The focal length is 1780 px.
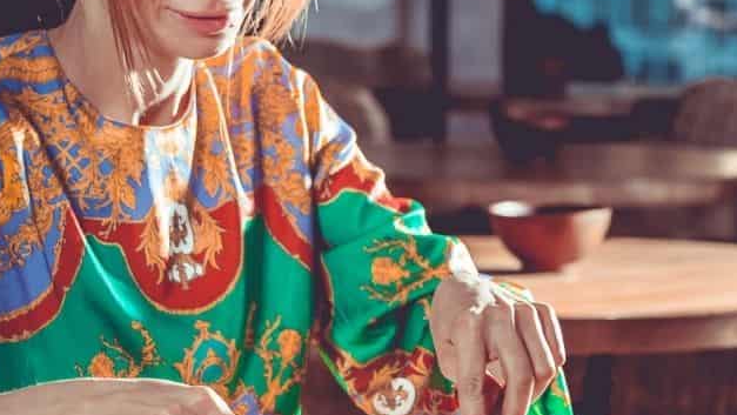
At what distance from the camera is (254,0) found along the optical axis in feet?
4.77

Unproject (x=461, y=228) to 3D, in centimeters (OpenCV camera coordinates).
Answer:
(19, 4, 367)

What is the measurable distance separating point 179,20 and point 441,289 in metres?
0.29

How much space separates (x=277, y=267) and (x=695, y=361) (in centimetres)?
153

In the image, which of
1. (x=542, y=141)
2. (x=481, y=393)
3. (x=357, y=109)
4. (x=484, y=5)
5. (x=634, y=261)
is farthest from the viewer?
(x=484, y=5)

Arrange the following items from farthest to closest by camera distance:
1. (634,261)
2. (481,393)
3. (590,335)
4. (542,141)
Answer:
(542,141)
(634,261)
(590,335)
(481,393)

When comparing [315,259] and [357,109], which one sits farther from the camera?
[357,109]

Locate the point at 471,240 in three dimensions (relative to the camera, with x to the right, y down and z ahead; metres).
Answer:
(0.15, 0.05, 2.59)

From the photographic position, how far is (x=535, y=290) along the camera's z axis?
82.7 inches

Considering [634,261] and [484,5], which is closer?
[634,261]

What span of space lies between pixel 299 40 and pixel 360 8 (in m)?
6.32

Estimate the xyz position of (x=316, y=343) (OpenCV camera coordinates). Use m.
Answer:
(-0.05, 0.13, 1.65)

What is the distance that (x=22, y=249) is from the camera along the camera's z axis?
143 centimetres

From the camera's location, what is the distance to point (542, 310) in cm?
130

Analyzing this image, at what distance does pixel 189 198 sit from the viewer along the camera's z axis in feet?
5.14

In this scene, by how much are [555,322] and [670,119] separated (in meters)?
5.15

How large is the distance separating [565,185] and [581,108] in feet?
2.51

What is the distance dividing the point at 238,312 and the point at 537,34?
3.57m

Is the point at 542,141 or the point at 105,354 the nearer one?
the point at 105,354

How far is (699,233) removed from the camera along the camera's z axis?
4.43m

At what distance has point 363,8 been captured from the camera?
26.7 feet

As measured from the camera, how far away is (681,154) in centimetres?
402

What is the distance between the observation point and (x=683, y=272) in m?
2.27
